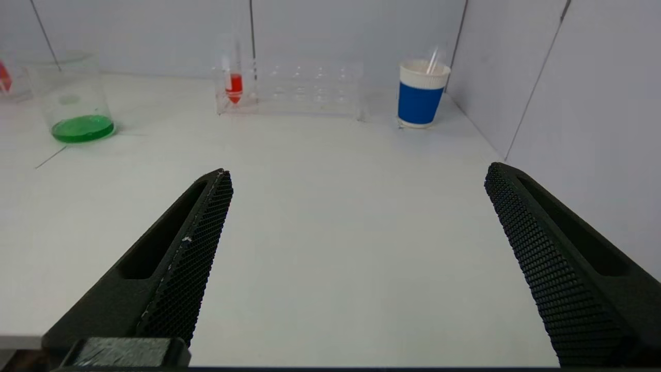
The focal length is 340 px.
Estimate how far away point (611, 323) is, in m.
0.068
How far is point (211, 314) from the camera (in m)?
0.249
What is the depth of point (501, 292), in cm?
28.0
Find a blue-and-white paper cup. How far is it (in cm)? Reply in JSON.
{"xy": [421, 84], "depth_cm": 49.6}
